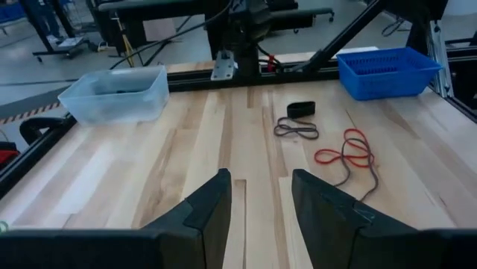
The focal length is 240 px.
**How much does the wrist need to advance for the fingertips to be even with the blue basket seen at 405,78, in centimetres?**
34.0 cm.

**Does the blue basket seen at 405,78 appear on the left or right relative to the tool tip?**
Right.

